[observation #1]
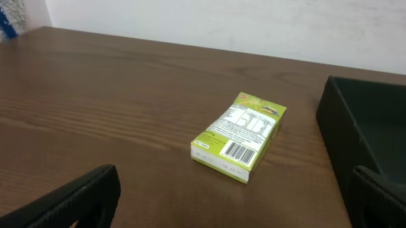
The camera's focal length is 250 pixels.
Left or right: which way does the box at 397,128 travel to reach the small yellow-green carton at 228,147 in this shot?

Left

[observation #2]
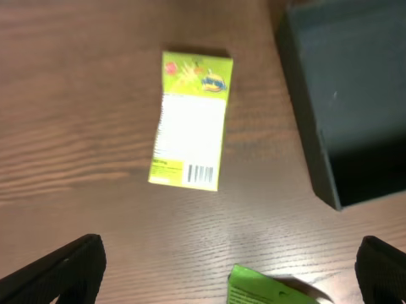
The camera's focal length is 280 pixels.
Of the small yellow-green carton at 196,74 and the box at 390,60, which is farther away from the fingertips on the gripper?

The box

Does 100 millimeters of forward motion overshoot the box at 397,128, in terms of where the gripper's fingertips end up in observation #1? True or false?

False

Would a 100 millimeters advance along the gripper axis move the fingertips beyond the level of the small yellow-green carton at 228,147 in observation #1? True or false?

False

